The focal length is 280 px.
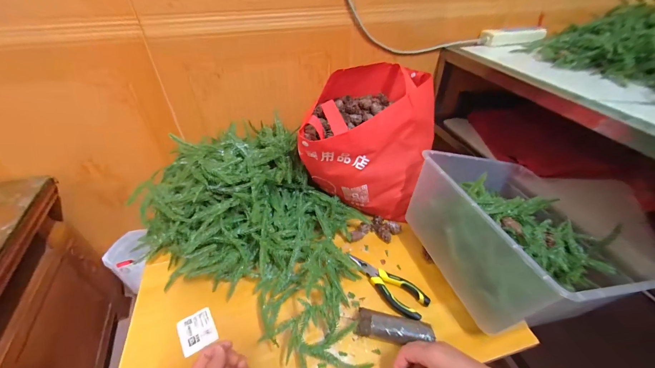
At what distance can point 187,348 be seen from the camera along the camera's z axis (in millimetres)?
406

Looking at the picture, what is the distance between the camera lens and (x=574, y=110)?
49.6 cm

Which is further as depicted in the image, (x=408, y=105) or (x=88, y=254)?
(x=88, y=254)

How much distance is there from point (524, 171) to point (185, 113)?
2.634 ft

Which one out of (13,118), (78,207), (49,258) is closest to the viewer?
(13,118)

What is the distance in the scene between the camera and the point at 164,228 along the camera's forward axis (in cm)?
51.6

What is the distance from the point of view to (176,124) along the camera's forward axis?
693 millimetres

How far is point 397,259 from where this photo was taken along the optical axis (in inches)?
20.67

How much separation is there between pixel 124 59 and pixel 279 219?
0.478 metres

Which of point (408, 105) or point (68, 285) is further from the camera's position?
point (68, 285)

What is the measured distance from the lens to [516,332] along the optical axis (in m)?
0.451

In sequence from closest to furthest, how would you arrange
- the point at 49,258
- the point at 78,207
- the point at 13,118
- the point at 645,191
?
the point at 645,191
the point at 13,118
the point at 49,258
the point at 78,207

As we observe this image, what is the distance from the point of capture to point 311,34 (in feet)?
2.163

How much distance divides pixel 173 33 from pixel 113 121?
25.7cm

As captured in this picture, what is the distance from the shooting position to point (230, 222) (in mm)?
495

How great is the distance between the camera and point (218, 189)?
1.576ft

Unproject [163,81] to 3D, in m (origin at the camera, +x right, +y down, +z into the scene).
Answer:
(-0.370, -0.230, 0.627)

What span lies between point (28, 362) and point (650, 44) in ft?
4.436

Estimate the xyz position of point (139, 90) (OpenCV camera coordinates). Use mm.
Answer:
(-425, -210, 627)

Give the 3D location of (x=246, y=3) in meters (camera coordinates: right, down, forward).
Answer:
(-0.170, -0.378, 0.580)

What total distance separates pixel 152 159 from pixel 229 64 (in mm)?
322

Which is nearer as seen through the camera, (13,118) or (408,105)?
(408,105)

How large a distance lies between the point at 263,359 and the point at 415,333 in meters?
0.222
